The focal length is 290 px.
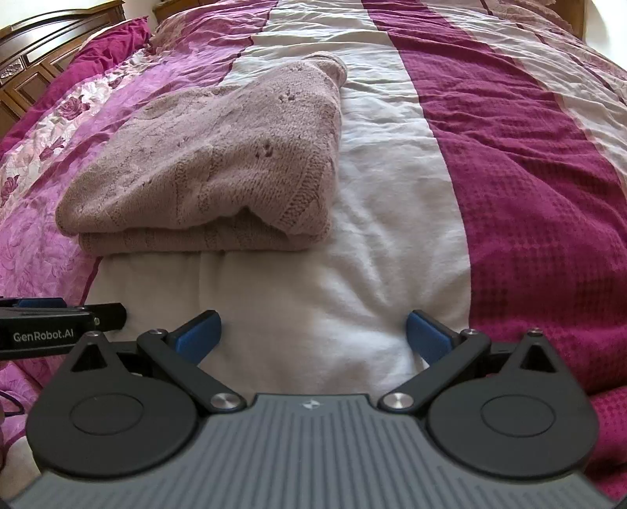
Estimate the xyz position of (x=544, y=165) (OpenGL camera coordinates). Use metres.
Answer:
(0.180, 0.062, -0.168)

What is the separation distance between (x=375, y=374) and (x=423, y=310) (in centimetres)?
4.2

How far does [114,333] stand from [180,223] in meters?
0.095

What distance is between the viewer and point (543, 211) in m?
0.143

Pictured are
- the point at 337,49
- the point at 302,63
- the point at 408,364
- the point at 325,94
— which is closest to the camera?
the point at 408,364

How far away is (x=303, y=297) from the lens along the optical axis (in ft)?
0.505

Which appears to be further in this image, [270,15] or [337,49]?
[270,15]

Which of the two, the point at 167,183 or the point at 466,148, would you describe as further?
the point at 466,148

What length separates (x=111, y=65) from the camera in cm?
78.1

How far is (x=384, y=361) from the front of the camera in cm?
13.1

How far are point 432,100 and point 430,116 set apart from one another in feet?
0.120

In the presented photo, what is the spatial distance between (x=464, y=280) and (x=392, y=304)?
0.042m

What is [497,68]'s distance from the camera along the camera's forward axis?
280 mm

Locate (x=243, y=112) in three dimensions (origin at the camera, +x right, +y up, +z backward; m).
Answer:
(-0.045, 0.086, -0.172)

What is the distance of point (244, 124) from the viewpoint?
15.8 cm

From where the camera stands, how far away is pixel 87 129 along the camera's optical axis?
1.552ft

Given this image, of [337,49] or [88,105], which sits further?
[88,105]

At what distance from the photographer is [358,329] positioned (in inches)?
5.56

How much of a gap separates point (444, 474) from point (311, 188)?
0.130m

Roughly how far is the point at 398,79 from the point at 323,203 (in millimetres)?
250

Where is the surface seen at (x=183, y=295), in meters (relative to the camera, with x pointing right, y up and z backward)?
(-0.082, -0.032, -0.171)

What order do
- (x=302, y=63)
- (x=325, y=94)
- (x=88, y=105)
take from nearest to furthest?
(x=325, y=94) < (x=302, y=63) < (x=88, y=105)

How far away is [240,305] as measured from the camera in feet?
0.518
